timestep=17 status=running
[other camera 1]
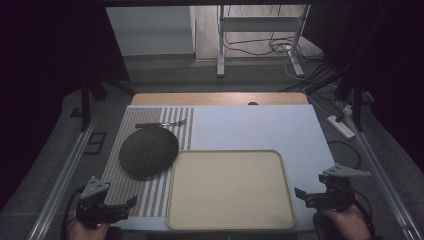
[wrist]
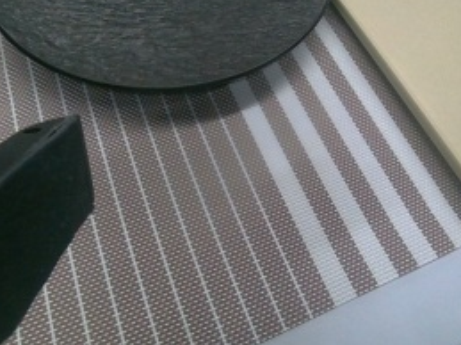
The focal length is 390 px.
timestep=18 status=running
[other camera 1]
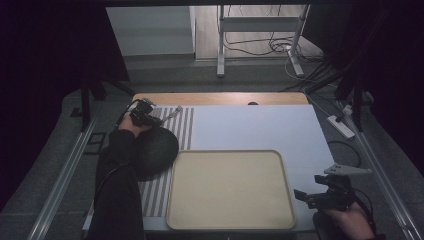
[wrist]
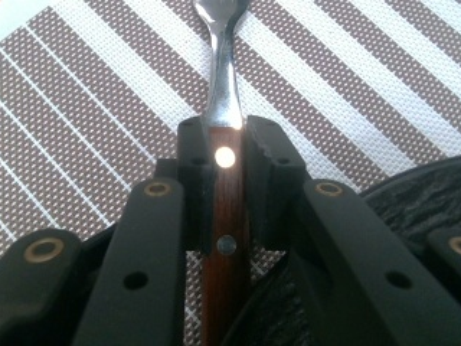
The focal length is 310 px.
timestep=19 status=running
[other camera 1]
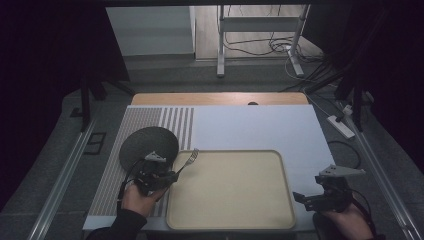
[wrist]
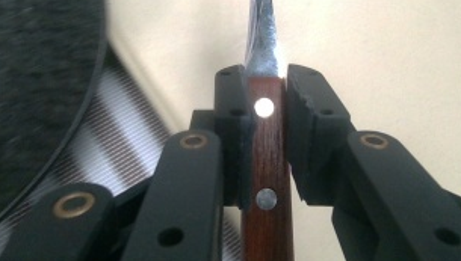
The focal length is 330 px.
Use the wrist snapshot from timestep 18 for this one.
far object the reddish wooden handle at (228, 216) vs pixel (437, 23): Pixel (437, 23)
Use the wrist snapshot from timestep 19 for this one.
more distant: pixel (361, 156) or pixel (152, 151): Pixel (152, 151)
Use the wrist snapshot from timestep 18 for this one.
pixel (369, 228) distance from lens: 0.068 m
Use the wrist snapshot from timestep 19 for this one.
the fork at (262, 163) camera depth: 0.097 m
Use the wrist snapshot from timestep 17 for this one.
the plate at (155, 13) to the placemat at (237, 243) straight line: 0.143 m
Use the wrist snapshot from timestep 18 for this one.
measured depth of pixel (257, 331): 0.080 m
